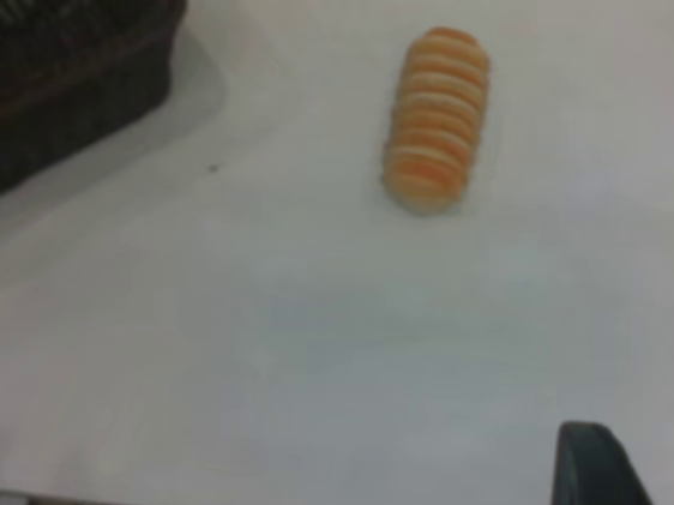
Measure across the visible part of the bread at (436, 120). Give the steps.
Actual size ~ 6.4 cm
Edges: (391, 111), (481, 130)
Size in pixels = sqrt((481 - 391)**2 + (130 - 111)**2) = 92 px
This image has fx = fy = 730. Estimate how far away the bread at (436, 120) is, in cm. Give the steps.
Distance = focal length * actual size / size in pixels = 730 * 6.4 / 92 = 50.8 cm
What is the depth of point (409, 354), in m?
0.458
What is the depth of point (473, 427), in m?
0.435
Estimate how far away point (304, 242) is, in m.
0.500
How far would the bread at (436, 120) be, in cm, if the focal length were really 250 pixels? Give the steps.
Distance = focal length * actual size / size in pixels = 250 * 6.4 / 92 = 17.4 cm
